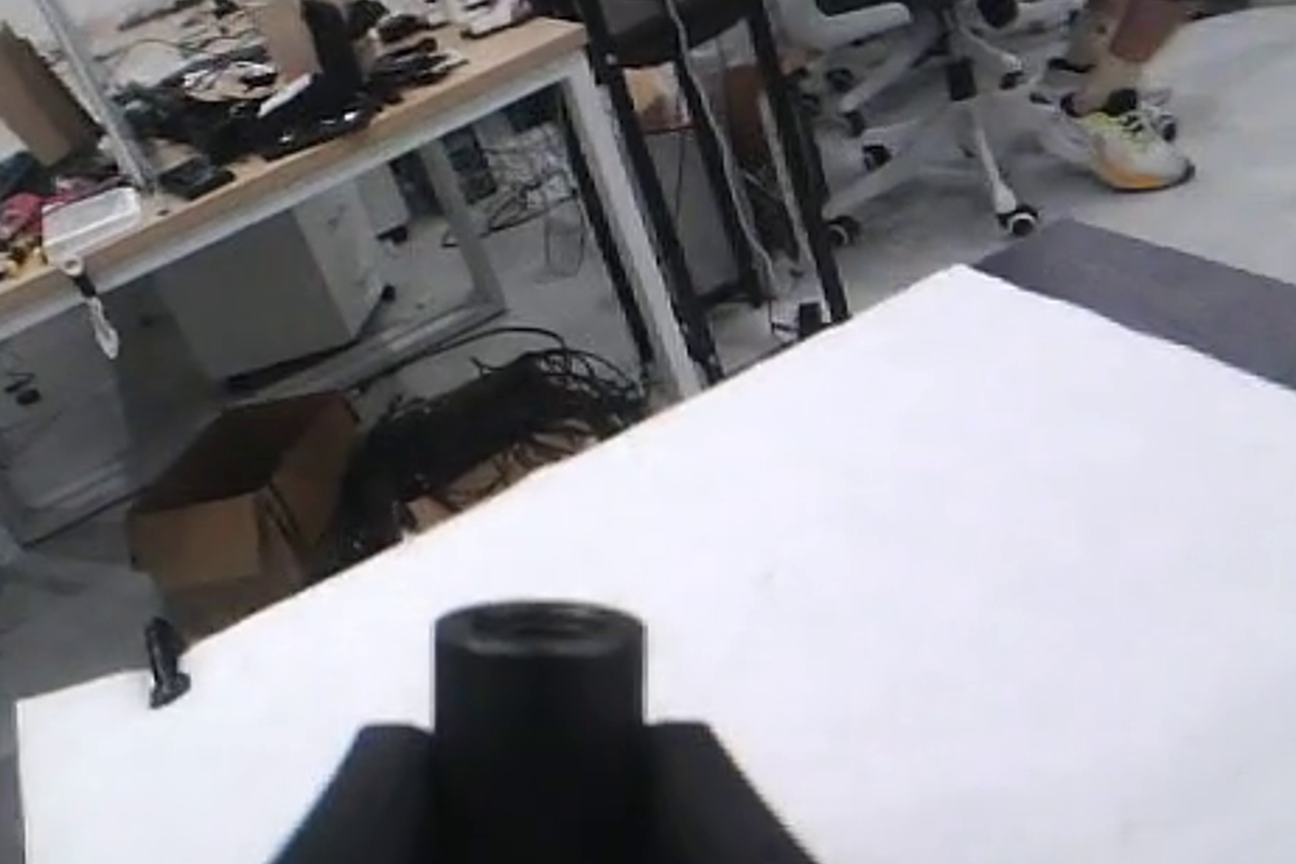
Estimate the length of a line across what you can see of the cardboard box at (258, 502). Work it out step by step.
Real size ≈ 40.5 cm
Endpoints: (164, 597), (348, 412)
Size in the image = √((348 − 164)² + (597 − 412)²) = 261 px
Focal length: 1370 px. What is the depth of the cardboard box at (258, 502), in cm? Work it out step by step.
Depth = focal length × real size / size in the image = 1370 × 40.5 / 261 = 212.6 cm
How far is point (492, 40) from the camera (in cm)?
187.2
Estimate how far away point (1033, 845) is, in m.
0.448
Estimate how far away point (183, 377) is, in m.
3.218
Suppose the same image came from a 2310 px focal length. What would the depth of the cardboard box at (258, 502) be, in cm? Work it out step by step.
Depth = focal length × real size / size in the image = 2310 × 40.5 / 261 = 358.4 cm
